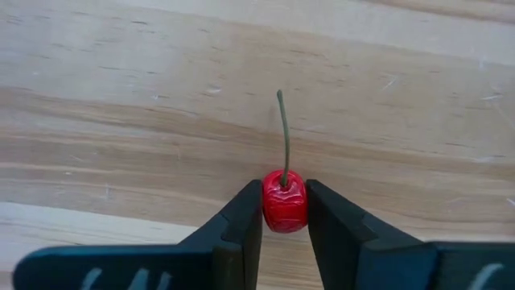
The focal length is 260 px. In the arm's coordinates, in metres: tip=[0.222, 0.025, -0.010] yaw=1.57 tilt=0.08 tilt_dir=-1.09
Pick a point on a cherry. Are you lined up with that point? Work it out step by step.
Cherry: pixel (283, 202)
Going straight down, the gripper lands at: (285, 190)
Error right in the picture ≈ -0.001 m
Error up in the picture ≈ 0.002 m
Picture right, in the arm's axes = (cos(yaw), sin(yaw)) = (cos(1.57), sin(1.57)) = (0.001, 1.000)
Picture up, in the arm's axes = (-sin(yaw), cos(yaw)) = (-1.000, 0.001)
Move = error right × picture right + error up × picture up = -0.001 × (0.001, 1.000) + 0.002 × (-1.000, 0.001) = (-0.002, -0.001) m
Target = tip + move = (0.222, 0.025) + (-0.002, -0.001) = (0.220, 0.024) m
Distance to move = √((-0.002)² + (-0.001)²) = 0.002 m
Lined up (within 0.02 m)? 0.002 < 0.02, so yes
